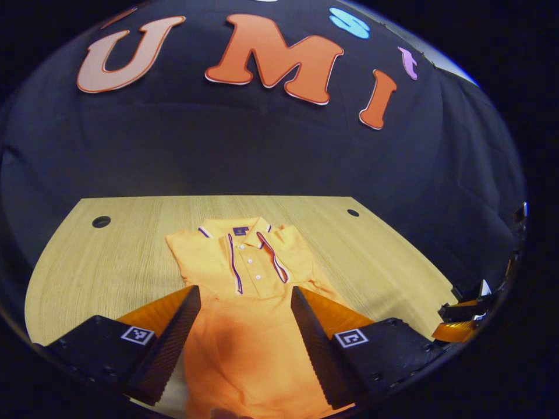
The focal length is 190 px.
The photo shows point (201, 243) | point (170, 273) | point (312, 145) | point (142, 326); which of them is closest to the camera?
point (142, 326)

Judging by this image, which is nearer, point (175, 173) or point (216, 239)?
point (216, 239)

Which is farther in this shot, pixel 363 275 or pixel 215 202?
pixel 215 202

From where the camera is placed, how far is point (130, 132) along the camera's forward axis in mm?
334

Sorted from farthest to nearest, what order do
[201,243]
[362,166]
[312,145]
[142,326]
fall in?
[362,166] > [312,145] > [201,243] > [142,326]

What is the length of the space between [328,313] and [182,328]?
0.097 meters

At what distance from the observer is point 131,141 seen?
34.9 cm

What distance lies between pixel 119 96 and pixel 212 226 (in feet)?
1.560

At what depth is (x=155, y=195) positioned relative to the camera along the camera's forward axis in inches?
19.06

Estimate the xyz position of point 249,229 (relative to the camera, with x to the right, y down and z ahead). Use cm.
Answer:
(-7.1, 5.5, 43.9)

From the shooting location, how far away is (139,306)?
193 mm

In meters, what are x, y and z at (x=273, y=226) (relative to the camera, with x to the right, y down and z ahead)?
(-0.016, 0.052, 0.494)

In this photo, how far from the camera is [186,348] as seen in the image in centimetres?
15.8

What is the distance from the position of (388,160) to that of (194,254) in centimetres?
87.5

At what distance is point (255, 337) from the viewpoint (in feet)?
0.697

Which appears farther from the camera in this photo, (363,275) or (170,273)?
(363,275)

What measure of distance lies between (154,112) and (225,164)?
0.886 ft

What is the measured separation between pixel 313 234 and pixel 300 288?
36.8 cm

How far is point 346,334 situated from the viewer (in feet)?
0.227

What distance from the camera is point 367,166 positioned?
717 millimetres

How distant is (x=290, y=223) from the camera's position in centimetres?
52.6

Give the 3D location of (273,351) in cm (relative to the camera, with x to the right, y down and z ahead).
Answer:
(0.4, 23.3, 19.5)

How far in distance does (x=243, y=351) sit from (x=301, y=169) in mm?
589
